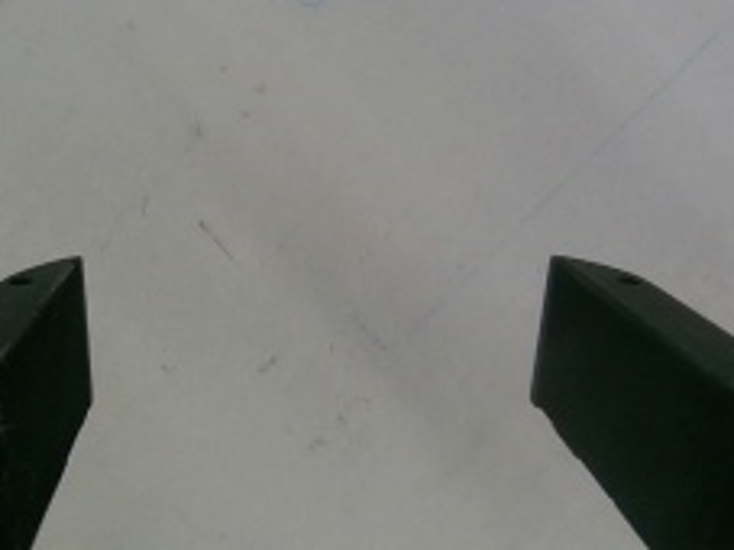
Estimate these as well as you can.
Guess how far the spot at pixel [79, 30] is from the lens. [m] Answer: Looks like 0.191 meters.
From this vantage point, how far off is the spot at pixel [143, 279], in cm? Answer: Depth: 19.8 centimeters.
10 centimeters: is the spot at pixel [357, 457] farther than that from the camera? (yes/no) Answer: Yes.
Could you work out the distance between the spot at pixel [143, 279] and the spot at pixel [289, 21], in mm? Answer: About 85 millimeters apart.
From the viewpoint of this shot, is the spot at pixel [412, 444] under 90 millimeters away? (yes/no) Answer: No.
